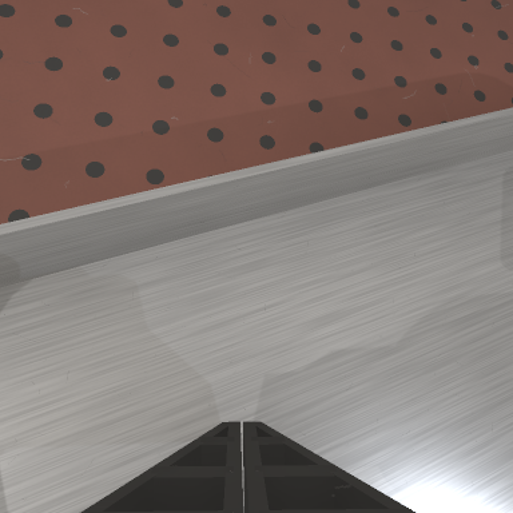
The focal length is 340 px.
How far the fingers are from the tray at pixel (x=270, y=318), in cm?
3.8 centimetres

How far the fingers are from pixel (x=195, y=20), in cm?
16.1 centimetres

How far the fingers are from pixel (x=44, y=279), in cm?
7.6 centimetres

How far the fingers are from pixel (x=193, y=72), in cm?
13.4 centimetres

